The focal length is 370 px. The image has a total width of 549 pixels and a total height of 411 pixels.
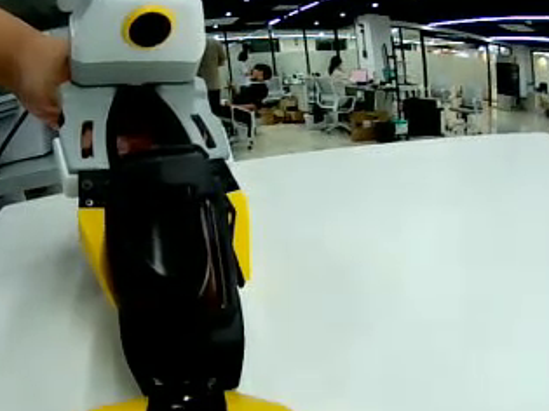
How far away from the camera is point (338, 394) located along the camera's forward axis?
12.5 cm

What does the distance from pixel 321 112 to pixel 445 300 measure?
5.508 meters

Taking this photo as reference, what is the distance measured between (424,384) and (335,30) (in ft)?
20.683

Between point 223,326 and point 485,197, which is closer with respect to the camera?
point 223,326

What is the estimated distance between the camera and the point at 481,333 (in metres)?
0.148

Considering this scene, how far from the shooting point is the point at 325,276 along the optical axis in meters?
0.209

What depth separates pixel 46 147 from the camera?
3.321ft

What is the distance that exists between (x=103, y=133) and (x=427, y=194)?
292 millimetres

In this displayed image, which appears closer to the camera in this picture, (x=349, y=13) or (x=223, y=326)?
(x=223, y=326)

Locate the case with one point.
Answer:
[175, 262]

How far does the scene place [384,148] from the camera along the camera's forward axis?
55.0cm

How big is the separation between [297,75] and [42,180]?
532.8cm

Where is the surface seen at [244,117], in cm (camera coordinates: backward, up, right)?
(-444.9, 108.1, -33.9)

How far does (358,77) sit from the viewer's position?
535.0cm

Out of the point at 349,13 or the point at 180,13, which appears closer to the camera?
the point at 180,13

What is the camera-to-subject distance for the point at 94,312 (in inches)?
7.00

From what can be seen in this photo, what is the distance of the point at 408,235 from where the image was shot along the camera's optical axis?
0.838ft

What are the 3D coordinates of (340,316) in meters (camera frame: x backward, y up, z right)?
(-0.173, -0.053, 0.034)
